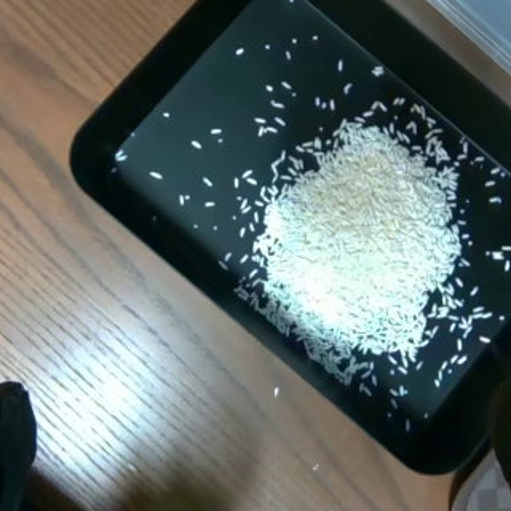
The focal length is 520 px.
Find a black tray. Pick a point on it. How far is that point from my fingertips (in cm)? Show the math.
Where the fingertips would meet: at (254, 408), depth ≈ 9.5 cm
Black tray: at (194, 90), depth ≈ 31.4 cm
Forward = object depth - fingertip depth = 31.4 - 9.5 = 21.9 cm
Right of the fingertips ≈ -3.9 cm
Down from the fingertips ≈ -11.5 cm
Straight-line distance = √(forward² + right² + down²) = √(21.9² + (-3.9)² + (-11.5)²) = 25.0 cm
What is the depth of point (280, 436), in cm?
30.6
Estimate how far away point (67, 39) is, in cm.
31.4
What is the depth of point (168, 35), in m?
0.28
